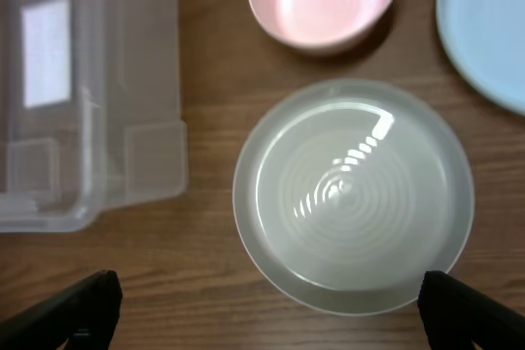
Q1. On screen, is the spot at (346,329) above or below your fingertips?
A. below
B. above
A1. A

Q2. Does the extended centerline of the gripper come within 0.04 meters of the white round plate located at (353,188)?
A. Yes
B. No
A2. B

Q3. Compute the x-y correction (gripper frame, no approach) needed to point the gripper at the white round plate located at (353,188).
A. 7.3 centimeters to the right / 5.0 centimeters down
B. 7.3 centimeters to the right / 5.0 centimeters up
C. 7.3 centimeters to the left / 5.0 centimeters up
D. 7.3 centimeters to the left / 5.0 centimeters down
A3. A

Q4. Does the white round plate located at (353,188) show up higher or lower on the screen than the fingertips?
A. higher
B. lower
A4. A

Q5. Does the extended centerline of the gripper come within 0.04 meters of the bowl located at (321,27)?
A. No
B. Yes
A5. A

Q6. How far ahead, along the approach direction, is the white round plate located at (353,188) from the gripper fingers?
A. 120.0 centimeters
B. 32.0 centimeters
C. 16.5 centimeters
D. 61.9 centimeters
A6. C

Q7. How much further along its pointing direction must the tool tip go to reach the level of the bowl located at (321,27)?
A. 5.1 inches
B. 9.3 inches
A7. B

